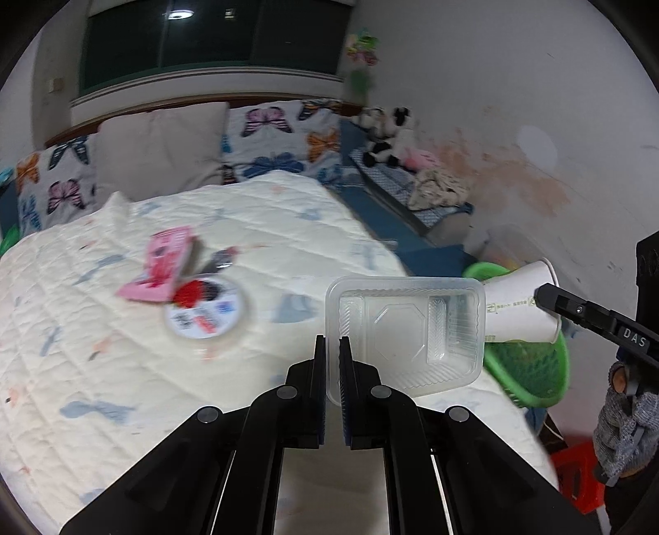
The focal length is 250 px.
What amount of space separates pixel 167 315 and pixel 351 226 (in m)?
0.30

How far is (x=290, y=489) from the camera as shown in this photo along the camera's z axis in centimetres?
13.6

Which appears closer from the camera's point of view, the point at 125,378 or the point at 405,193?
the point at 125,378

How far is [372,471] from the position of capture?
15.5 cm

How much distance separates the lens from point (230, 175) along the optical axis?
92.4 centimetres

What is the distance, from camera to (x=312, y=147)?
1.02 metres

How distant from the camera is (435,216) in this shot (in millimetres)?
921

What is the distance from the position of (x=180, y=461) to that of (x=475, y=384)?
0.895ft

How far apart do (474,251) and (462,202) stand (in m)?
0.24

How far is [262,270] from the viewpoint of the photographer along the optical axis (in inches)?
11.51

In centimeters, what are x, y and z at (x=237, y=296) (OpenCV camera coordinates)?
(-8.9, 1.6, 23.6)

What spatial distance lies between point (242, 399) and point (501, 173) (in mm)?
1140

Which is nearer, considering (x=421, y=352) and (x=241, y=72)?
(x=421, y=352)

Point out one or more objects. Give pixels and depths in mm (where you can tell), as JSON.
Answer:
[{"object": "round lid", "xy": [206, 309], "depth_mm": 217}, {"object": "cup", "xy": [521, 309]}, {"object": "white quilted bed", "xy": [124, 371], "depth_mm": 165}, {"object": "basket", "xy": [531, 371]}, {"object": "red stool", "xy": [576, 469]}, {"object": "clear plastic tray", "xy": [406, 333]}]

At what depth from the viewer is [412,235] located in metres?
1.03

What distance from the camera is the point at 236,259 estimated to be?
298 mm

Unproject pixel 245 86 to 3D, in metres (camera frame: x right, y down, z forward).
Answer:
(-0.570, -1.334, 1.297)
